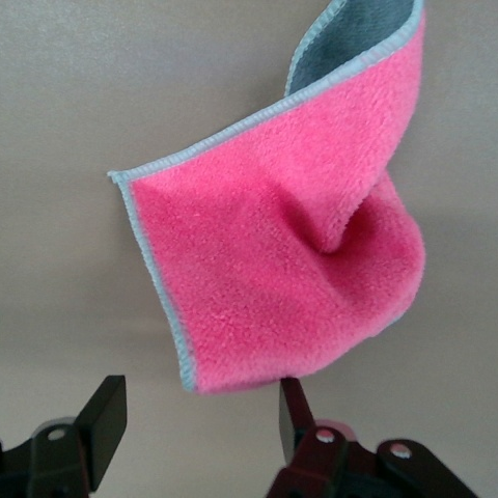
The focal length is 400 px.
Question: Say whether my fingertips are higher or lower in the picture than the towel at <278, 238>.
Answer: Lower.

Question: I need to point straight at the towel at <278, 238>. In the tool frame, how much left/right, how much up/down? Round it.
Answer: 0.03 m to the right, 0.06 m up.

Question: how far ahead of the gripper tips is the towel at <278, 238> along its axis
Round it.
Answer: 0.03 m.

